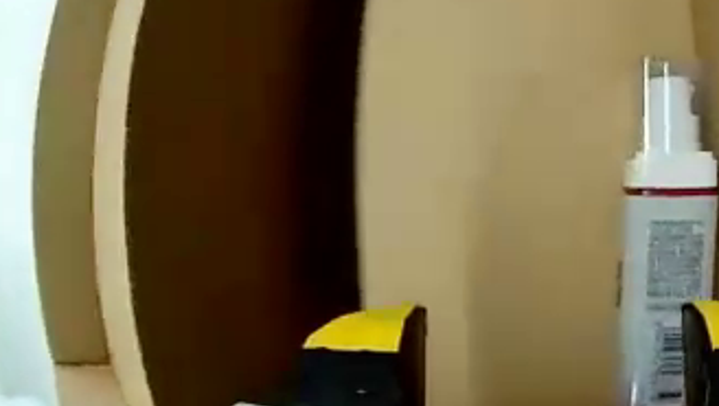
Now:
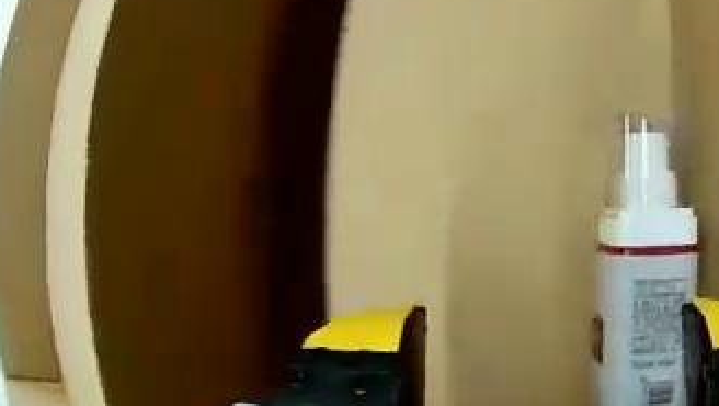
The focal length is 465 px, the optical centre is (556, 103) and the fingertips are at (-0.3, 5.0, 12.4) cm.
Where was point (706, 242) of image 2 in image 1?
out of view
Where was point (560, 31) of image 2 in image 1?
out of view
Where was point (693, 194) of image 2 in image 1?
[712, 137]
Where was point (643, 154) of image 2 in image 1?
[665, 98]
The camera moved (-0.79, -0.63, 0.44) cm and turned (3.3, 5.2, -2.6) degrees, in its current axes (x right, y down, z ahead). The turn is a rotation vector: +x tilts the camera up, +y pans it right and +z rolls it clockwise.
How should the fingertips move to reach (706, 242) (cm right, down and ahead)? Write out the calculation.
Same point in image 1: out of view, so can't triangulate
Estimated depth ≈ 13.2 cm
Right of the camera ≈ 4.6 cm
Down from the camera ≈ 4.3 cm
Offset = (right, down, depth) - fingertips = (4.6, 4.3, 13.2) - (-0.3, 5.0, 12.4) = (4.9, -0.7, 0.8) cm
Between the fingers? maybe
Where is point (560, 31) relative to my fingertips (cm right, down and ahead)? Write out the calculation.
Same point in image 1: out of view, so can't triangulate
Estimated depth ≈ 16.5 cm
Right of the camera = (x - centre x) × depth / focal length = (560 - 556) × 16.5 / 465 = 0.1 cm
Down from the camera = (y - centre y) × depth / focal length = (31 - 103) × 16.5 / 465 = -2.6 cm
Offset = (right, down, depth) - fingertips = (0.1, -2.6, 16.5) - (-0.3, 5.0, 12.4) = (0.4, -7.6, 4.1) cm
Between the fingers? no
